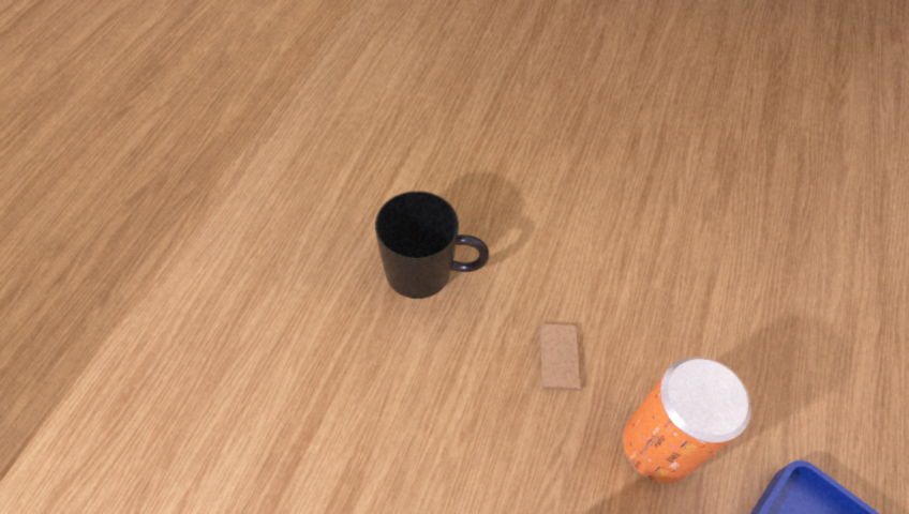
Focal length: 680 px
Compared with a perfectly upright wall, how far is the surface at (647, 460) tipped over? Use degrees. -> 0°
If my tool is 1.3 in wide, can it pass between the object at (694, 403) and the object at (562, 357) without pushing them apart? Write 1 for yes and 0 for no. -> 1
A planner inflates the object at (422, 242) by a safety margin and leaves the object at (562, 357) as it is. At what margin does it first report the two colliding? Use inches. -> 3.0 in
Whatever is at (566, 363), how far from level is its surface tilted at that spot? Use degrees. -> 0°
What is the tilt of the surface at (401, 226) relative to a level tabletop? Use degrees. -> 86°
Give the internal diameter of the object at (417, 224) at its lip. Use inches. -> 2.9 in
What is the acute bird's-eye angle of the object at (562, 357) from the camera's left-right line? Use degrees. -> 88°
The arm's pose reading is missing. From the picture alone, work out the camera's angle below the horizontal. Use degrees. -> 58°
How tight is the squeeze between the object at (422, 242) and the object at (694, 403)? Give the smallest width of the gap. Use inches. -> 7.4 in
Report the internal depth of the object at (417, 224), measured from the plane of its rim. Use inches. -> 3.1 in
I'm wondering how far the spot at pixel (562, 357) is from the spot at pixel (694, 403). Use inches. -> 6.2 in
